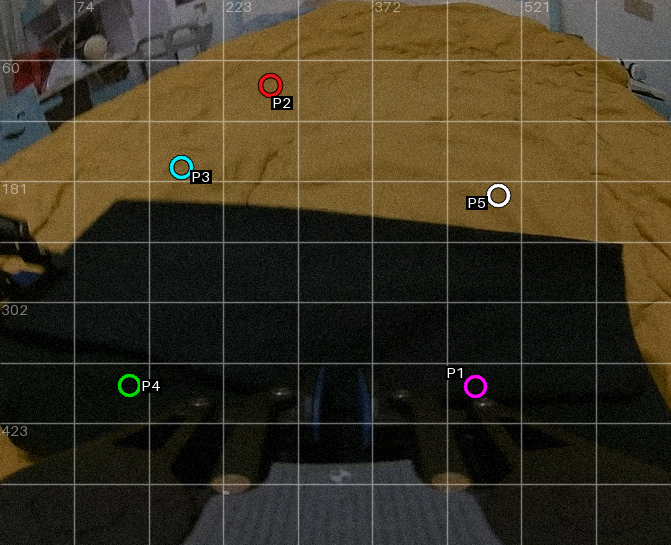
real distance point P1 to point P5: 0.196 metres
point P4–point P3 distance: 0.339 metres
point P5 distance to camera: 0.276 metres
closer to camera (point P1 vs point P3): Point P1
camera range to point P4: 0.144 metres
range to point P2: 0.774 metres
